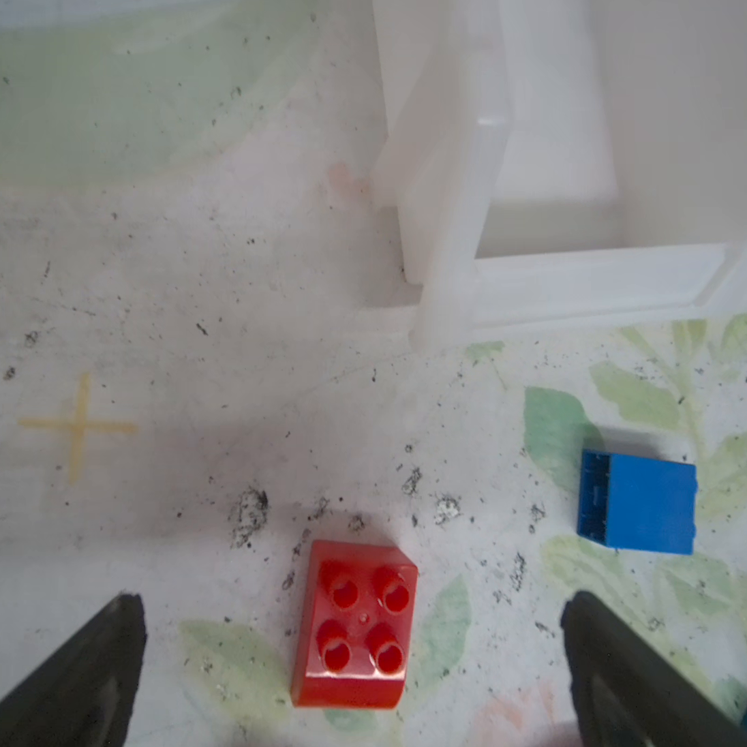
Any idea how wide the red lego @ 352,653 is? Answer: roughly 3.2 centimetres
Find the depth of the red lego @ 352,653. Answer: roughly 13.3 centimetres
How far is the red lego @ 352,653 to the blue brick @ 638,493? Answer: roughly 11.2 centimetres
